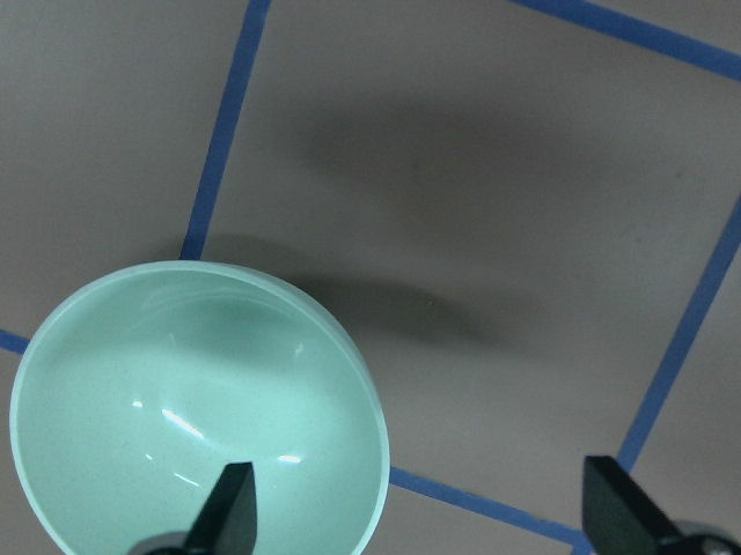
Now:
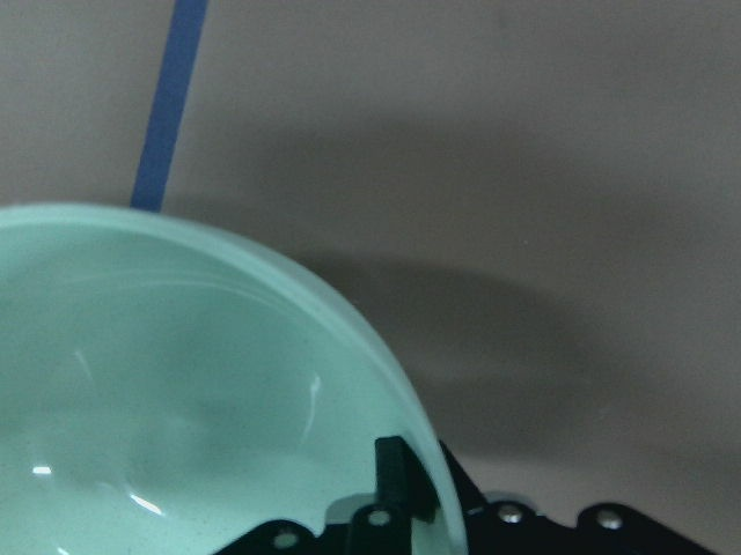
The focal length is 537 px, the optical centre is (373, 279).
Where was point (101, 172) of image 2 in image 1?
[157, 247]
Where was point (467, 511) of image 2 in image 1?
on the gripper
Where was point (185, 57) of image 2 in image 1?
[214, 178]
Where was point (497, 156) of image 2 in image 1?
[411, 248]
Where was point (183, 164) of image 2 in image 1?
[211, 245]
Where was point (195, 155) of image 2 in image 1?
[218, 239]
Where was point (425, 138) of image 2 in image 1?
[365, 235]
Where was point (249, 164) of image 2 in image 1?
[253, 246]
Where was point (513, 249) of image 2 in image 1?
[421, 307]
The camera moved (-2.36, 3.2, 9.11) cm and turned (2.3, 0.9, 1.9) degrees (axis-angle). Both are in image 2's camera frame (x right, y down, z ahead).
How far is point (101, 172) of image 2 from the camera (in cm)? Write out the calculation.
Same point in image 1: (157, 247)
Lens distortion: small
Corrected for the turn = (157, 247) rotated by (-2.3, -0.9, -1.9) degrees = (147, 276)
Parallax in y = 276 - 172 = 104 px
Pixels from centre = 276 - 279 = -3 px
Depth = (focal length * move down - pixels from centre * move ahead) / parallax = (537 * 3.2 - (-3) * 9.11) / 104 = (1718.4 - (-27.33)) / 104 = 1745.73 / 104 = 16.8 cm
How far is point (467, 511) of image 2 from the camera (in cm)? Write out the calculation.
Same point in image 1: it moves with the camera, so can't triangulate
Depth by eye ~ 11.4 cm
